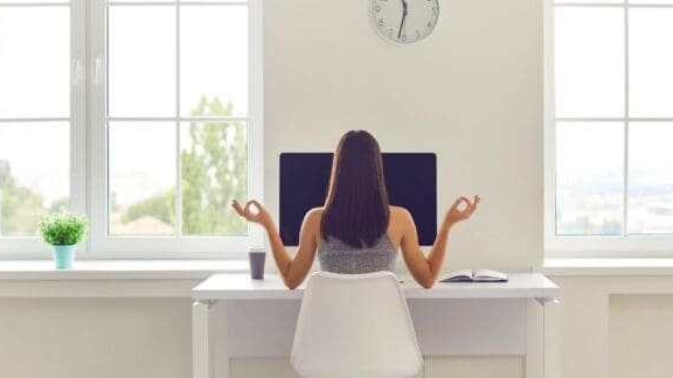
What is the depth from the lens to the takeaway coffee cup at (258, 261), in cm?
308.0
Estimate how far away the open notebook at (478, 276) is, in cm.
291.0
